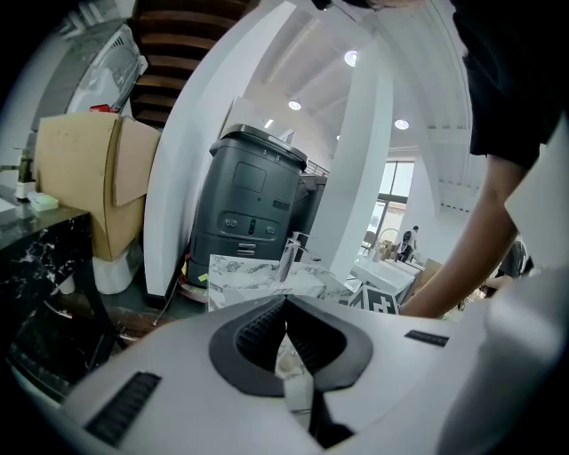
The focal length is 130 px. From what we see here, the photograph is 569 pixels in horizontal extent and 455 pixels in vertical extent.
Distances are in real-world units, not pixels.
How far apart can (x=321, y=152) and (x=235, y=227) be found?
5.844 metres

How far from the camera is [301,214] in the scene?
1.136 m

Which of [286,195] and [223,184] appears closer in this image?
[223,184]

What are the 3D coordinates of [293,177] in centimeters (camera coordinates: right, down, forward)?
(5.7, -31.3, 77.5)

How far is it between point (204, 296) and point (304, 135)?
5995 millimetres

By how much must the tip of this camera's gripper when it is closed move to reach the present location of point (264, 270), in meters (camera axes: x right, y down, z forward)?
(-0.074, 0.085, 0.326)

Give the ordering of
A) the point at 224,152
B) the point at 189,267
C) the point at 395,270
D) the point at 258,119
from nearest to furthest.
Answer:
1. the point at 224,152
2. the point at 189,267
3. the point at 395,270
4. the point at 258,119

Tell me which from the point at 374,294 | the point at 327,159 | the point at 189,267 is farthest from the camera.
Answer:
the point at 327,159

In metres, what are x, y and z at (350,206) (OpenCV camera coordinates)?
(0.316, -0.108, 0.597)

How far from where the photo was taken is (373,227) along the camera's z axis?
5.086 metres

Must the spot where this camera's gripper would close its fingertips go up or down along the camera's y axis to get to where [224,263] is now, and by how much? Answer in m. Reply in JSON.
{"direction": "down", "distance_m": 0.047}

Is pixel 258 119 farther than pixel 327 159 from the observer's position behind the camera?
No

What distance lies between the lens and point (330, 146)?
16.830 feet

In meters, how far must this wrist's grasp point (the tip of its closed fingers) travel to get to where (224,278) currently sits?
0.305

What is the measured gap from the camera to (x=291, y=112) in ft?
14.145

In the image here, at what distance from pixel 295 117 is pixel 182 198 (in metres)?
5.812

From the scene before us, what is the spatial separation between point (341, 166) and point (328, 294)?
2.143 feet

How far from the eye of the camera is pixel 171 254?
617 mm

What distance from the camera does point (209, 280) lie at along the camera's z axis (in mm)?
261

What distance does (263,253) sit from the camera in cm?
79.4

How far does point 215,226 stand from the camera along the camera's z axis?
25.01 inches

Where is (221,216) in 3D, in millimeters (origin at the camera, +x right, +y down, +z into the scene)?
(-312, -64, 635)

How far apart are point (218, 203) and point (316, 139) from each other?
586.5 cm

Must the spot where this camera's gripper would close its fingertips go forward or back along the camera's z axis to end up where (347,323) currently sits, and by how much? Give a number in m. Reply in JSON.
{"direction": "back", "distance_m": 0.050}

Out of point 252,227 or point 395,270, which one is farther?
point 395,270

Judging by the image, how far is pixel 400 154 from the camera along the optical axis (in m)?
4.041

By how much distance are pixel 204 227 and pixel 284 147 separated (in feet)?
1.907
